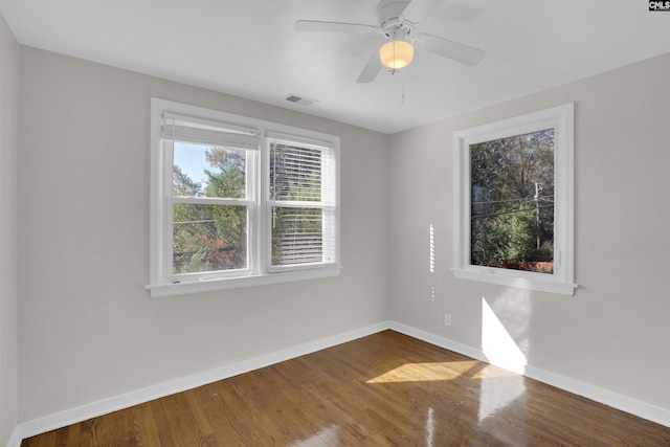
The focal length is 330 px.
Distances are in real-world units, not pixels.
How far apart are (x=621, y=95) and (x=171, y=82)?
345 centimetres

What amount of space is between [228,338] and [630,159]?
3.49 meters

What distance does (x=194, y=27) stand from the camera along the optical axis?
1.98 metres

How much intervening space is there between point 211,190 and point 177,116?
0.64 meters

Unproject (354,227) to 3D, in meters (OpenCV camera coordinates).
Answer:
(0.23, 0.05, 3.96)

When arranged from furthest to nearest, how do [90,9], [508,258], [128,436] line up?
1. [508,258]
2. [128,436]
3. [90,9]

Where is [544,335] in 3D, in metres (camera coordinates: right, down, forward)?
(1.81, 0.96, 2.87)

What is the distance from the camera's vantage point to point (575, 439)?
6.93 ft

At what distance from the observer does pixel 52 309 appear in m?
2.24

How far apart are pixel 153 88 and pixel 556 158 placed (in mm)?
3364

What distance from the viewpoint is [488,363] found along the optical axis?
3.24 metres

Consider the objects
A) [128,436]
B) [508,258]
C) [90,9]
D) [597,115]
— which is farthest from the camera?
[508,258]

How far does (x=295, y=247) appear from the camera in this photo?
137 inches

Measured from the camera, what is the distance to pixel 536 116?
2.93 meters

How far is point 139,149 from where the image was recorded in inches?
101

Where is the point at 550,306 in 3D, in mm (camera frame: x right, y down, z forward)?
(1830, 704, 2840)

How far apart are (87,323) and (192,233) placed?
3.09 feet

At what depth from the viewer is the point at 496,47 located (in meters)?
2.17

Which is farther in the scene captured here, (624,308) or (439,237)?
(439,237)

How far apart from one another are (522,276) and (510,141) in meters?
1.29

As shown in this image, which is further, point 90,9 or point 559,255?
point 559,255

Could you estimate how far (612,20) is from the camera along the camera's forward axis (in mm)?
1878

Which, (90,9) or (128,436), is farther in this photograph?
(128,436)
